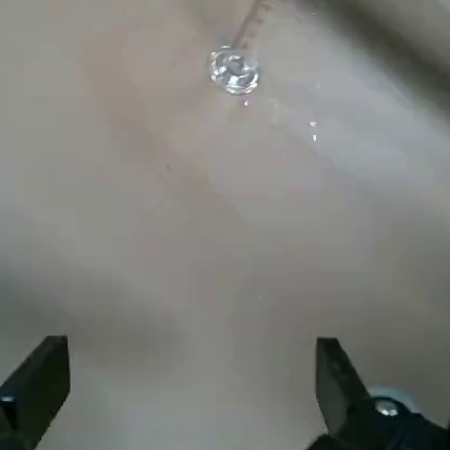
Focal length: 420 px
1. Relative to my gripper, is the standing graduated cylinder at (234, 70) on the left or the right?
The answer is right.
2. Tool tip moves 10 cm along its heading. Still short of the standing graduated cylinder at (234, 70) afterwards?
Yes
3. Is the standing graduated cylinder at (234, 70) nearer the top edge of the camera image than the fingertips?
Yes.
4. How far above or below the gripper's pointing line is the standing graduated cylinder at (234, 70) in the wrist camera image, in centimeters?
Around 16.0 cm up, I think.
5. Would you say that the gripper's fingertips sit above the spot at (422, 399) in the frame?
Yes.
